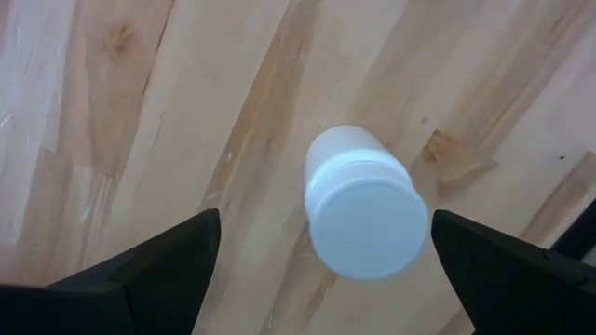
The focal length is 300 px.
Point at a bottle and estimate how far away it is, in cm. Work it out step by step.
Position in the image: (362, 201)
Edges: (309, 228), (409, 176)
Size in pixels = √((409 − 309)² + (228 − 176)²) = 113 px
Physical size ≈ 3.7 cm
Distance = focal length × physical size / size in pixels = 300 × 3.7 / 113 = 9.8 cm
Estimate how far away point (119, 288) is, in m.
0.06
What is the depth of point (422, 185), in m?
0.17
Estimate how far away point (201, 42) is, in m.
0.14
